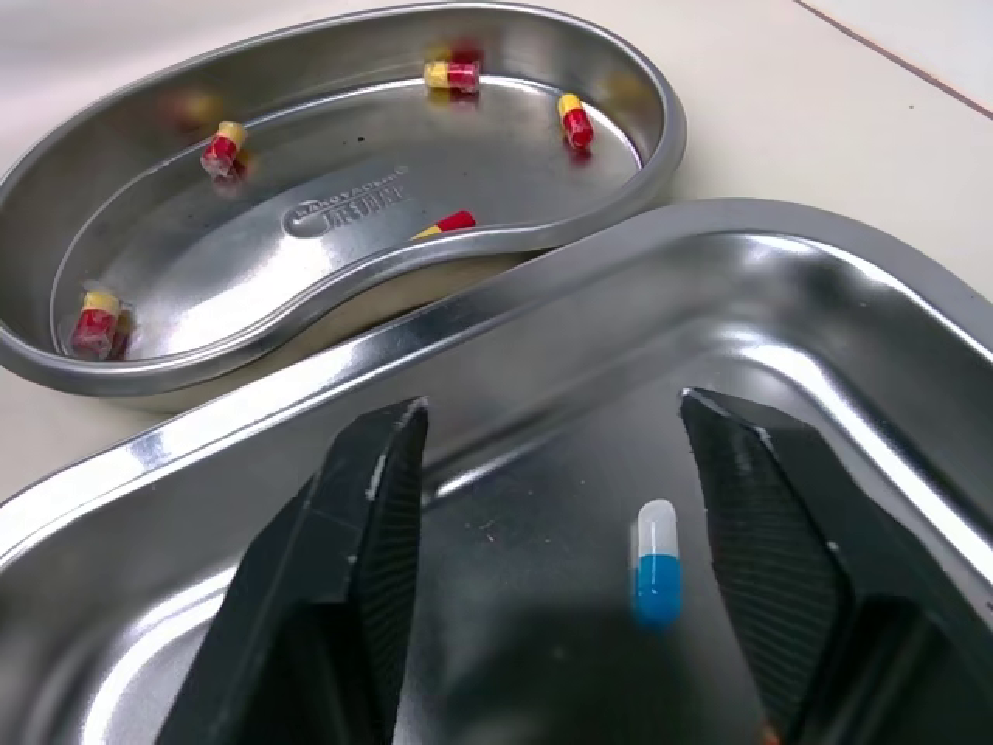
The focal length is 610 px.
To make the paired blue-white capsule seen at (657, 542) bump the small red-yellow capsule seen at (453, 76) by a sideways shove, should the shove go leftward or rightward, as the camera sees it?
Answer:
Leftward
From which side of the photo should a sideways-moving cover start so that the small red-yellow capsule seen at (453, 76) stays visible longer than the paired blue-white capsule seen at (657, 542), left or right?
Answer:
Right
